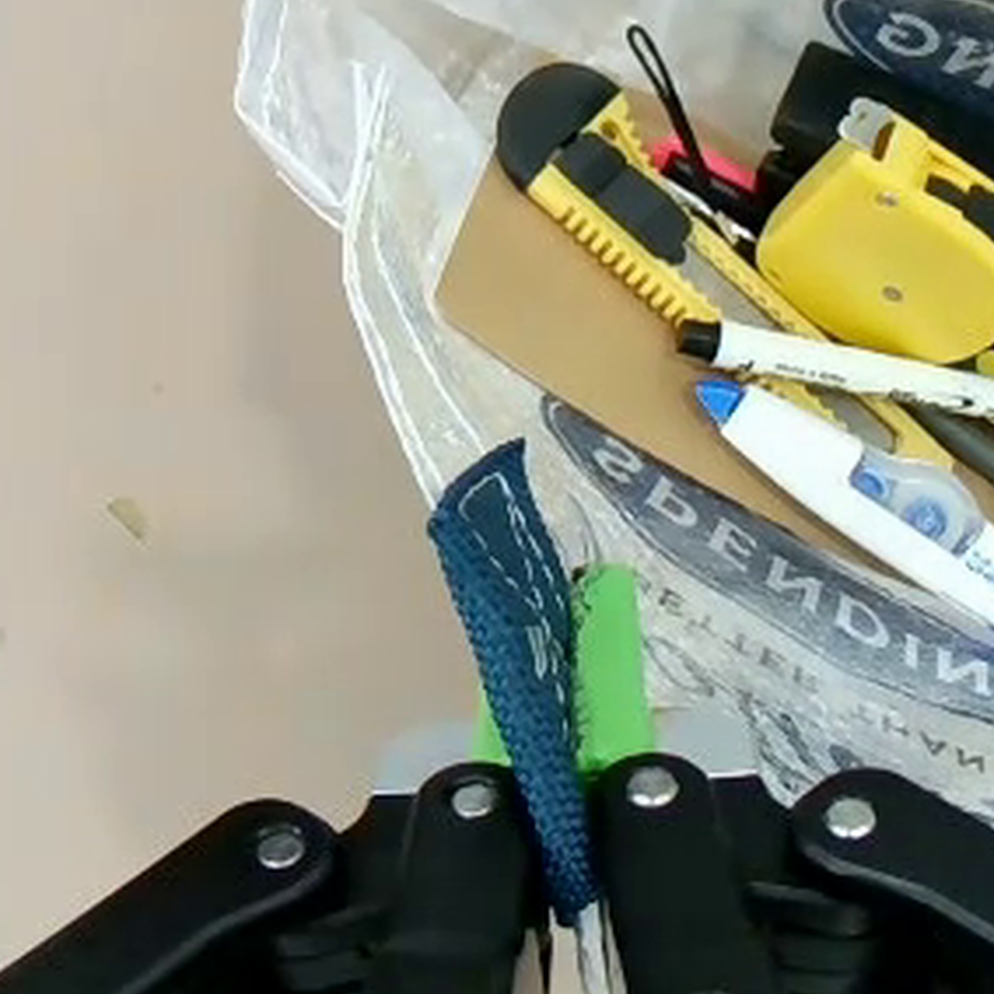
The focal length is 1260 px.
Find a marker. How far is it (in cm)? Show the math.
Location: (901, 509)
Endpoints: (858, 545), (912, 464)
Size in pixels = √((912 − 858)² + (545 − 464)²) = 97 px
Actual size ≈ 1.7 cm
Distance from the camera = focal length × actual size / size in pixels = 1260 × 1.7 / 97 = 22.1 cm
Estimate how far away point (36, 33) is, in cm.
34.5
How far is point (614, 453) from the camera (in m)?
0.200
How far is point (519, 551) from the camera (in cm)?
14.0
